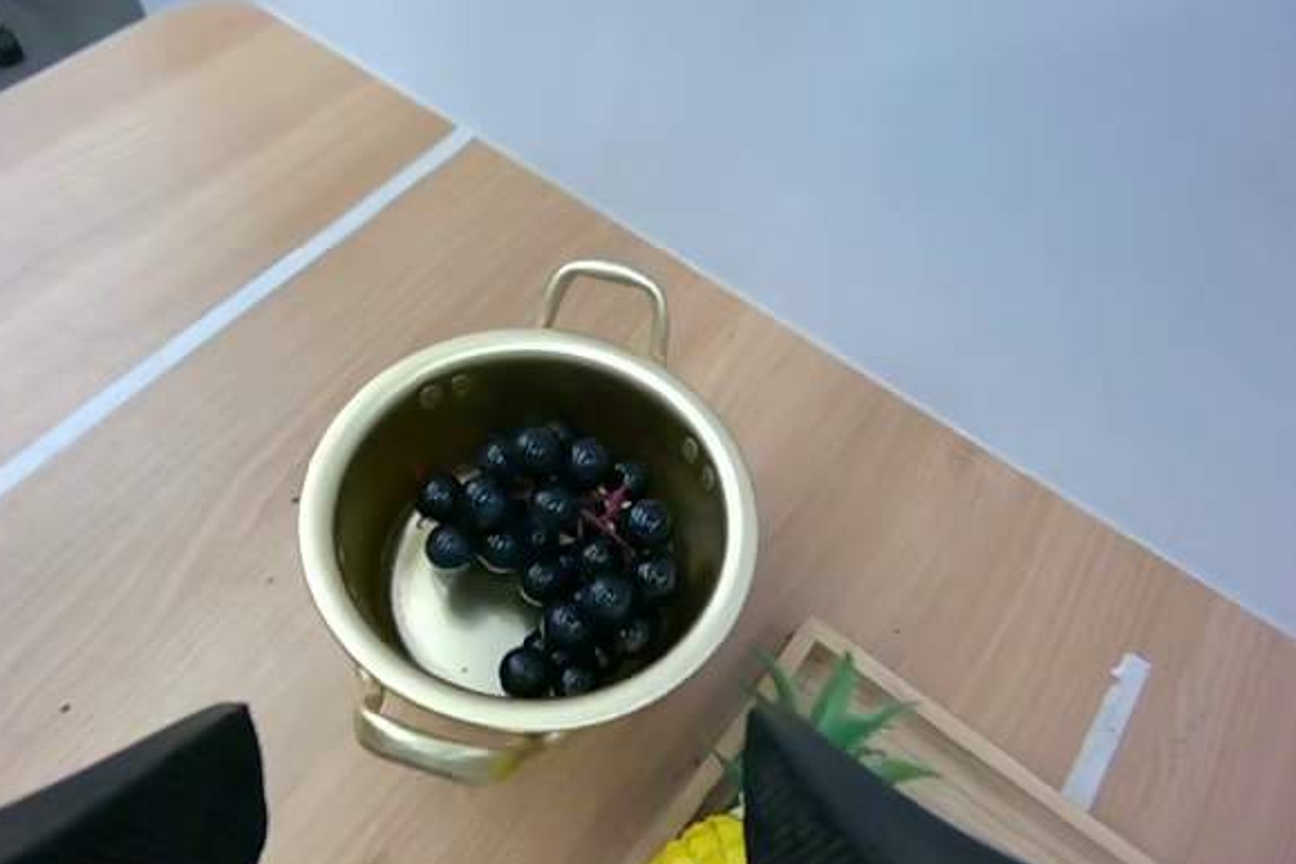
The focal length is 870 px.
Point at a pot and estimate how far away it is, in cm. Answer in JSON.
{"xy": [424, 632], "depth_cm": 35.8}
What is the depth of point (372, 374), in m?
0.43
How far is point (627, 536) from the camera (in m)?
0.34
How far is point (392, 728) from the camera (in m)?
0.26
